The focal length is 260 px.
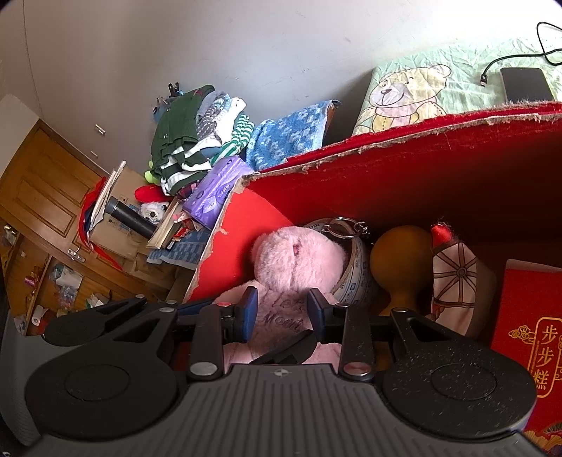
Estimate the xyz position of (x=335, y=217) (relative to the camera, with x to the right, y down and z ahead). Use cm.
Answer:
(4.4, -1.0, 21.6)

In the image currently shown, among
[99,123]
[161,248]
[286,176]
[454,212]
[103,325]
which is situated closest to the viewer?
[103,325]

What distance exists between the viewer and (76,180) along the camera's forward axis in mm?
1836

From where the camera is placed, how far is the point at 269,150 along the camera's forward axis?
1.878 ft

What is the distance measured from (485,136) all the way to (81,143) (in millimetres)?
2316

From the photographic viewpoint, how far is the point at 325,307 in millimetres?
106

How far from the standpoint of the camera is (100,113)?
41.48 inches

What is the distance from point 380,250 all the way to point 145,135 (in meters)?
1.283

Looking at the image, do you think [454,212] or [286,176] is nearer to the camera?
[454,212]

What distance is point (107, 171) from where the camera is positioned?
190.1cm

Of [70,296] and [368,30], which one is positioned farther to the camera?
[70,296]

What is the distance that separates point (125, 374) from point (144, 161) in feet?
5.287

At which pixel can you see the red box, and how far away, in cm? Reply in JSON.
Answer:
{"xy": [404, 182], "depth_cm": 15.2}

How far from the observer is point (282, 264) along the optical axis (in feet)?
0.538

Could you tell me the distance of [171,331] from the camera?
2.95 inches

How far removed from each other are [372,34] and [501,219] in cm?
46.6

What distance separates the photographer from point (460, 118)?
4.00 inches

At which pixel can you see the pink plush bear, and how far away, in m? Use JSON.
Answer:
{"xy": [299, 267], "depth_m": 0.163}

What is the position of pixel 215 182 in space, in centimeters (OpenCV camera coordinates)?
(-13.2, -9.2, 50.5)
